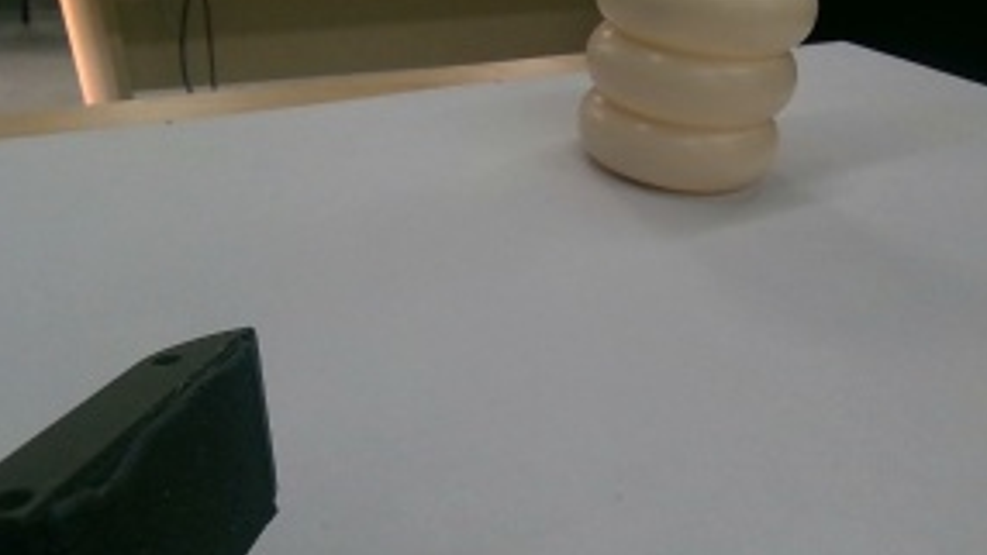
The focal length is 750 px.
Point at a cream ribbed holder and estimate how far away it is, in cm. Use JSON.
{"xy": [695, 70], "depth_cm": 33.1}
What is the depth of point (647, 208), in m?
0.352
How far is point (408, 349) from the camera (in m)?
0.243
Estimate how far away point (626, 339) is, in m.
0.262
